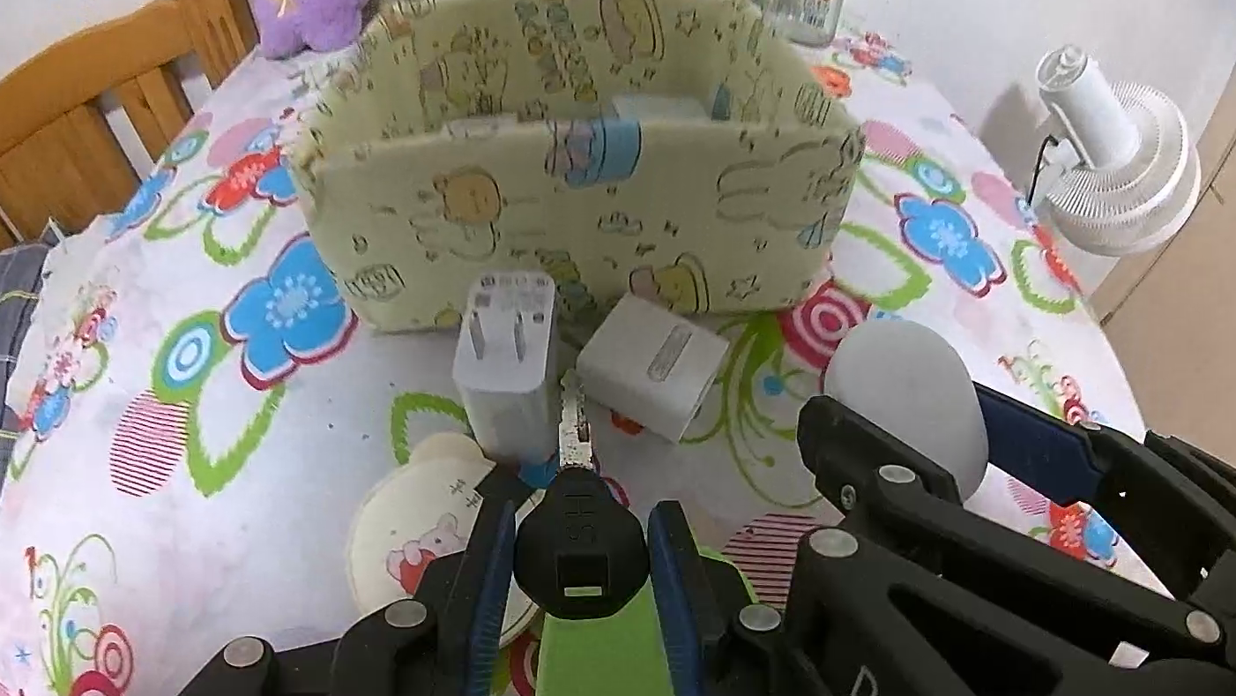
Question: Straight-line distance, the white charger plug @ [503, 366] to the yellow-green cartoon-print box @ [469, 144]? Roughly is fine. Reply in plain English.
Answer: Going straight from the white charger plug @ [503, 366] to the yellow-green cartoon-print box @ [469, 144] covers 67 mm.

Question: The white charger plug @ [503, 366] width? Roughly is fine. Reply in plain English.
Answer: Measured across, the white charger plug @ [503, 366] comes to 30 mm.

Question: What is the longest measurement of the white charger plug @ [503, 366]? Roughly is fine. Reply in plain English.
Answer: The longest side of the white charger plug @ [503, 366] is approximately 67 mm.

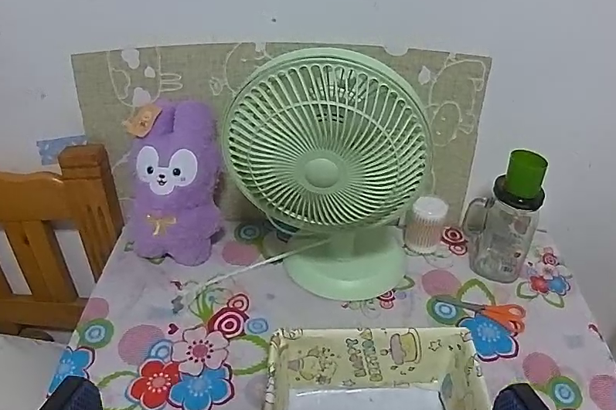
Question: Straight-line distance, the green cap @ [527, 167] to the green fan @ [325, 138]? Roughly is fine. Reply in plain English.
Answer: Going straight from the green cap @ [527, 167] to the green fan @ [325, 138] covers 285 mm.

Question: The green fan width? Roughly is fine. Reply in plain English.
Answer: Measured across, the green fan comes to 212 mm.

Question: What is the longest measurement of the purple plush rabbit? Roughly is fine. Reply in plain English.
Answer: The longest side of the purple plush rabbit is approximately 224 mm.

